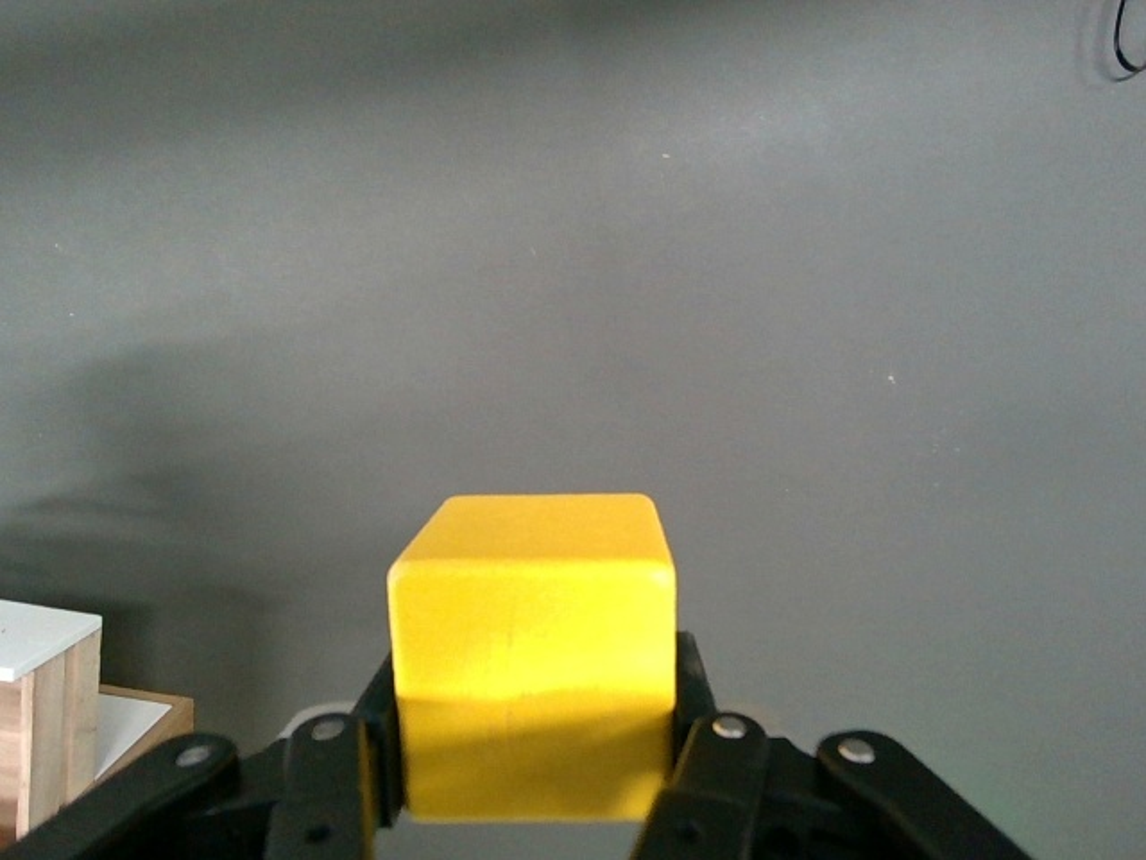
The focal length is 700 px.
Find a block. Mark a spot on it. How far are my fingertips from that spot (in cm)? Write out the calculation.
Where the fingertips would meet: pixel (532, 685), depth ≈ 16.4 cm
Block: pixel (534, 601), depth ≈ 12.2 cm
Forward = object depth - fingertip depth = 12.2 - 16.4 = -4.2 cm
Right of the fingertips ≈ 0.3 cm
Down from the fingertips ≈ -3.0 cm
Straight-line distance = sqrt(forward^2 + right^2 + down^2) = sqrt((-4.2)^2 + 0.3^2 + (-3.0)^2) = 5.2 cm
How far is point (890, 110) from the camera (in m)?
0.525
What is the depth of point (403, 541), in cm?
61.5
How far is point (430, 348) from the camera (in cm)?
57.6
